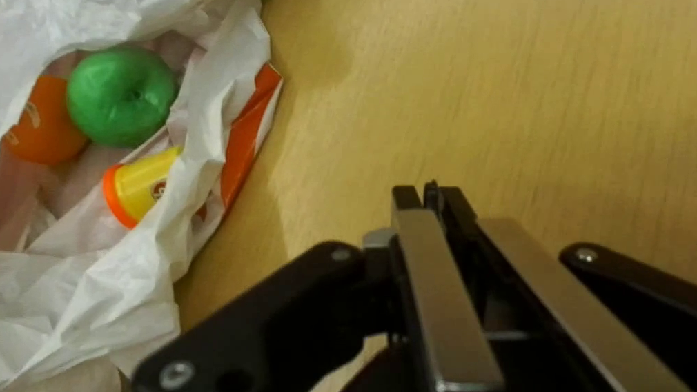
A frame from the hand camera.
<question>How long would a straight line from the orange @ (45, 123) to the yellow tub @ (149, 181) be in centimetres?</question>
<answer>13.8cm</answer>
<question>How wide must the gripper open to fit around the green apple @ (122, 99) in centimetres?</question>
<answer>8.1cm</answer>
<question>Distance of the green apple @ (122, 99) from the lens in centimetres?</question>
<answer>37.1cm</answer>
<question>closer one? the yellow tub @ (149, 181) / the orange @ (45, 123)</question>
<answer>The yellow tub</answer>
